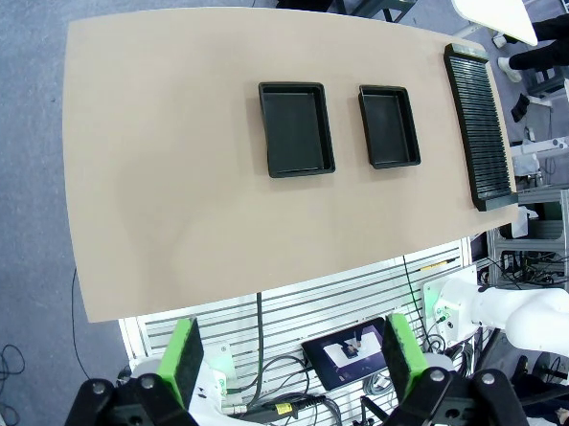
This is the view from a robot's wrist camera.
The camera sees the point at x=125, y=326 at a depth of 68.9 cm.
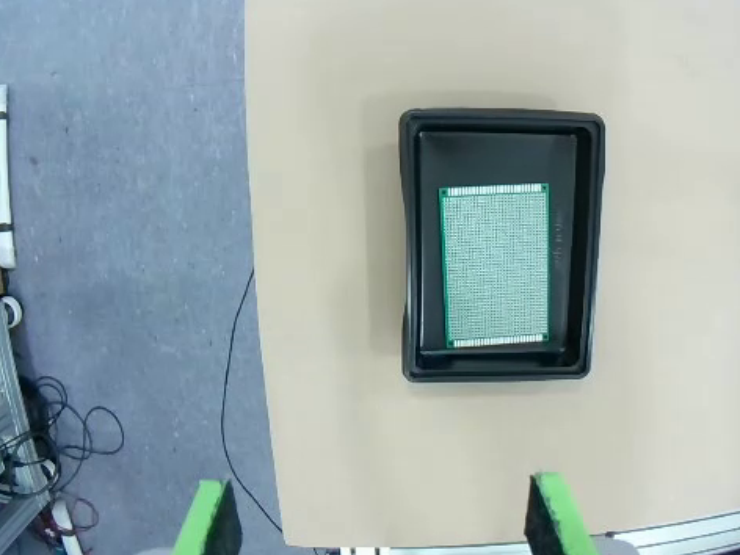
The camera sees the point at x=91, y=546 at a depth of 152.0 cm.
